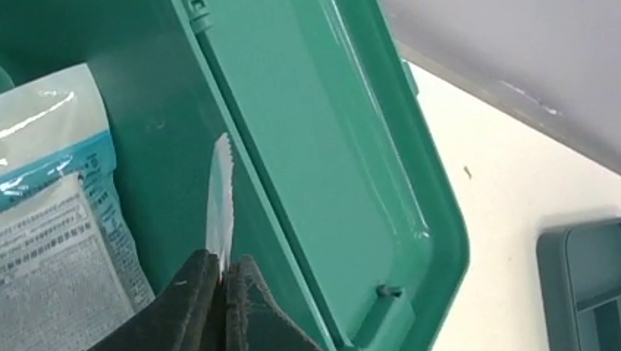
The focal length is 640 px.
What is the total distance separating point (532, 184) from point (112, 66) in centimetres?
48.6

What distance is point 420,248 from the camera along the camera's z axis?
0.37m

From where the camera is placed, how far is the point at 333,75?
0.34m

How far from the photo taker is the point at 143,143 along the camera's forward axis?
0.24 metres

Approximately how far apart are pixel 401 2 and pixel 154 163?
0.27 meters

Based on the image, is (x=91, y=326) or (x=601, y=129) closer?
(x=91, y=326)

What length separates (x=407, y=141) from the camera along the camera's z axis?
1.203 ft

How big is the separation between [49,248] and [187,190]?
5.6cm

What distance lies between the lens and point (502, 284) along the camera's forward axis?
56.4 centimetres

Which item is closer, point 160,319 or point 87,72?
point 160,319

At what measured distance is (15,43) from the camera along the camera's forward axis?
263 millimetres

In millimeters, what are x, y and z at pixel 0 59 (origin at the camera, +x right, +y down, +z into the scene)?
(-140, -52, 275)

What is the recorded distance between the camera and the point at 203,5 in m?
0.21

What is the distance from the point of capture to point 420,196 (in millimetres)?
374

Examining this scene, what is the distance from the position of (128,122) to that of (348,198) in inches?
5.19

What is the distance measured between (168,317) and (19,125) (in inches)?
5.98

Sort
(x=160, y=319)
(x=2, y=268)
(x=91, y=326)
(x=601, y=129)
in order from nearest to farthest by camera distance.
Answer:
(x=160, y=319) < (x=2, y=268) < (x=91, y=326) < (x=601, y=129)

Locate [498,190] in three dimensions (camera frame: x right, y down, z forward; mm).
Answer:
(164, 13, 582)

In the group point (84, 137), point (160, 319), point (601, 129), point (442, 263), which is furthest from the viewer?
point (601, 129)

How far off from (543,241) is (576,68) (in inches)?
6.57

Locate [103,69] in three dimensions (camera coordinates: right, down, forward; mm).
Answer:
(-80, -41, 239)

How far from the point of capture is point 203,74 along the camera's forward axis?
0.21m

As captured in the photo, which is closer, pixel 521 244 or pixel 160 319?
pixel 160 319
